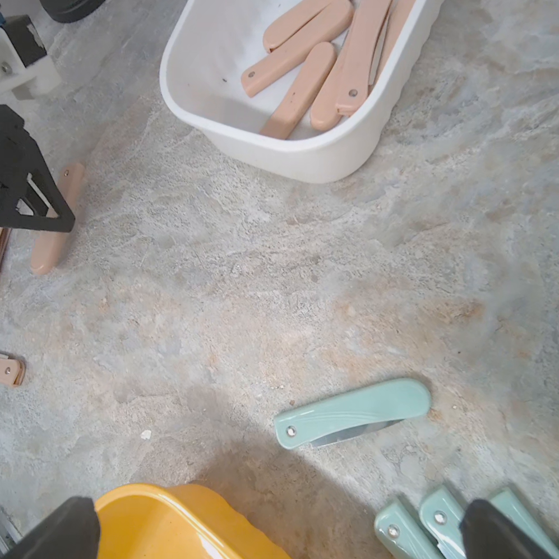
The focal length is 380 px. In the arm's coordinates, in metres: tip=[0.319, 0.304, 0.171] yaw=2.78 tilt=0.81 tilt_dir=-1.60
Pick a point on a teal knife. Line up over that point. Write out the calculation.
Teal knife: at (375, 406)
Going straight down, the gripper lands at: (361, 454)
Gap right in the image ≈ 0.011 m
Gap up in the image ≈ 0.027 m
Image right, in the arm's axes = (cos(yaw), sin(yaw)) = (cos(2.78), sin(2.78)) = (-0.935, 0.354)
Image up, in the arm's axes = (-sin(yaw), cos(yaw)) = (-0.354, -0.935)
Move = gap right × image right + gap up × image up = 0.011 × (-0.935, 0.354) + 0.027 × (-0.354, -0.935) = (-0.020, -0.021) m
Goal = tip + move = (0.319, 0.304) + (-0.020, -0.021) = (0.299, 0.283) m
Distance to move = √((-0.020)² + (-0.021)²) = 0.029 m
Lined up before the move (within 0.02 m)? 0.029 ≥ 0.02, so no
